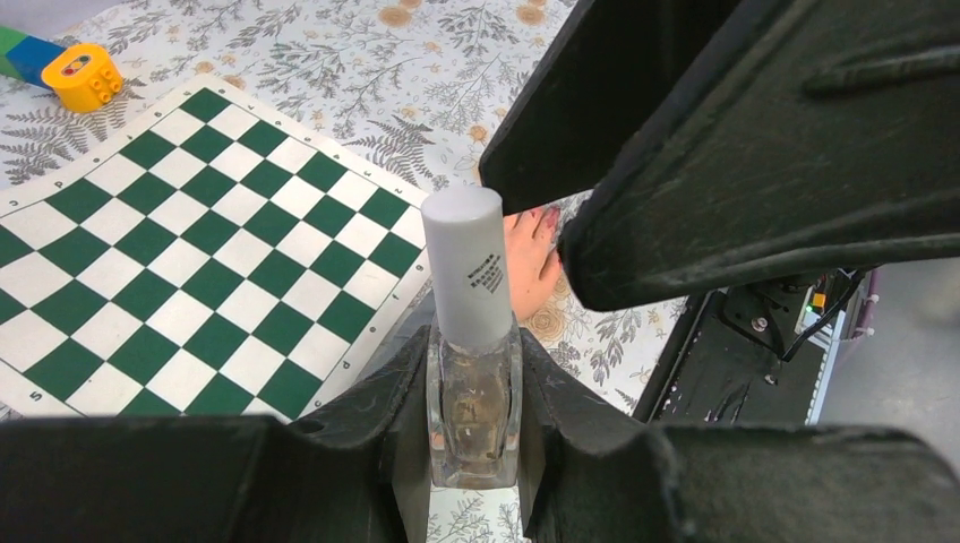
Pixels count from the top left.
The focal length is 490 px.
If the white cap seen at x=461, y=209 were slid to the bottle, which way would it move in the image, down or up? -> down
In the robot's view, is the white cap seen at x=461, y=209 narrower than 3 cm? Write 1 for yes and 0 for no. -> 1
